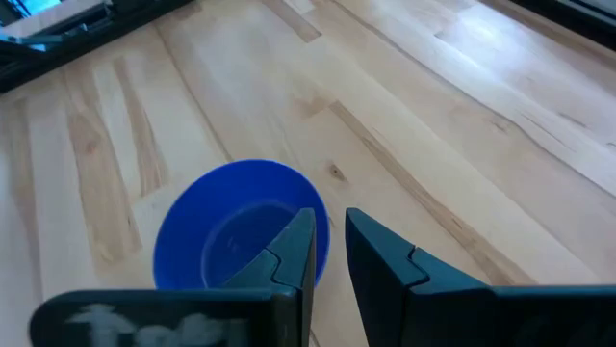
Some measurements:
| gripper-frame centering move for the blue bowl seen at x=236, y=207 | Left: 0.068 m and down: 0.061 m |
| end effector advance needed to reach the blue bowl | 0.133 m |
